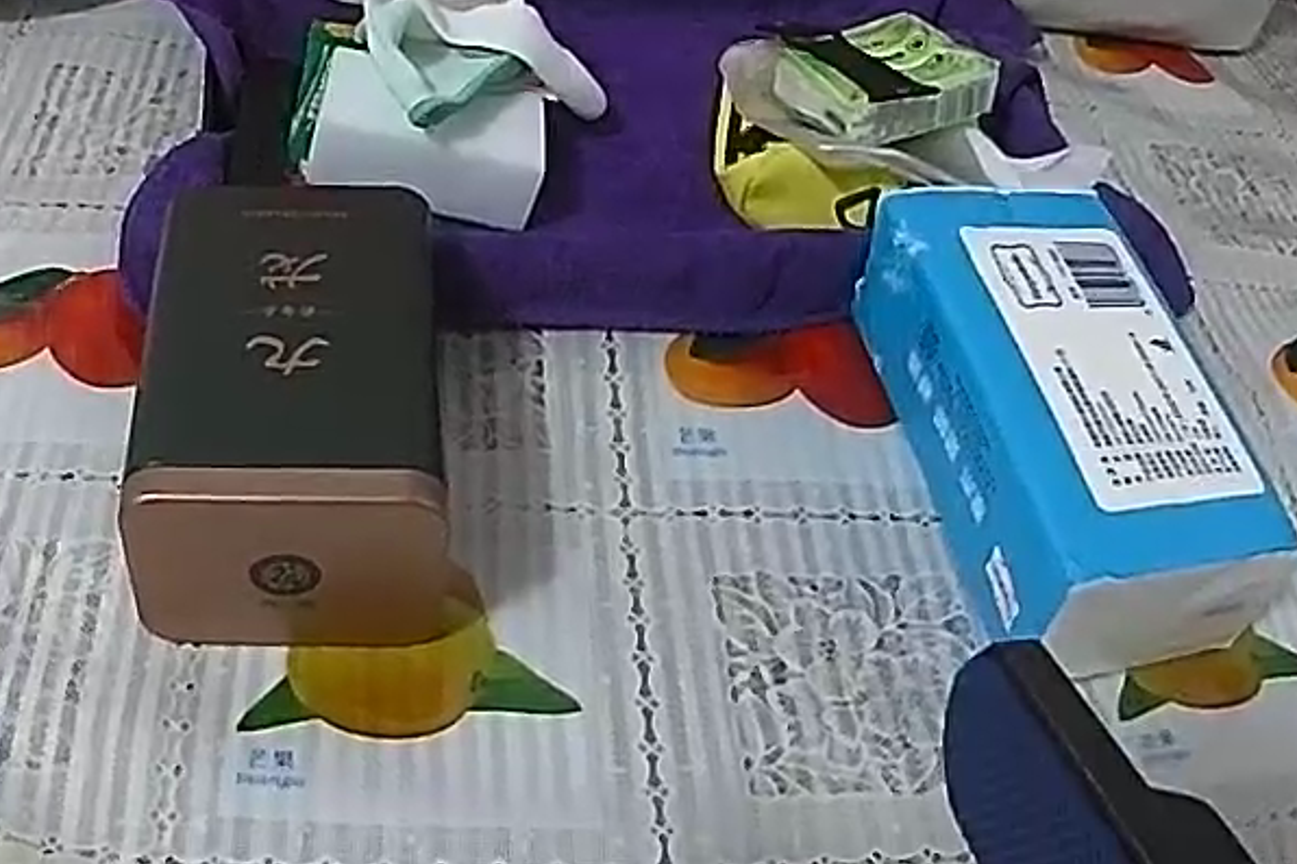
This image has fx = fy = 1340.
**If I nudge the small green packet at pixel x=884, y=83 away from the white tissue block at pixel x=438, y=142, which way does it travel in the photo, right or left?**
right

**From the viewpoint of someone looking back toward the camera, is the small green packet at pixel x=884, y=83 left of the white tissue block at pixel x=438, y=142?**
yes

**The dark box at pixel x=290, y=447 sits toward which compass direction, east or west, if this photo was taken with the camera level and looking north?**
west

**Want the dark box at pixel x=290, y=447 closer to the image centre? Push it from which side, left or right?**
left

